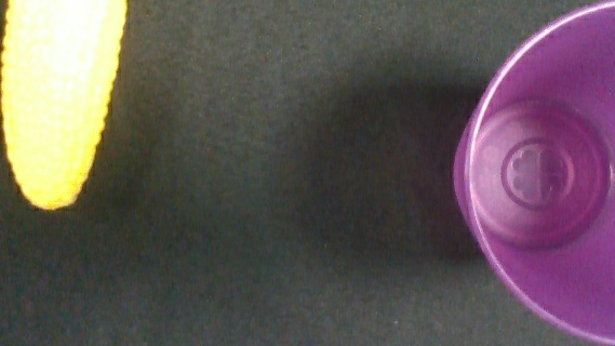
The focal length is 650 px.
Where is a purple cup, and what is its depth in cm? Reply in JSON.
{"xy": [590, 176], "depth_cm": 22.3}
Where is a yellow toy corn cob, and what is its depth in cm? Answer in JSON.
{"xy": [63, 57], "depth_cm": 20.3}
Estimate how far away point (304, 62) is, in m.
0.229
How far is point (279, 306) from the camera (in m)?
0.231
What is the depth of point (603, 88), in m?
0.196
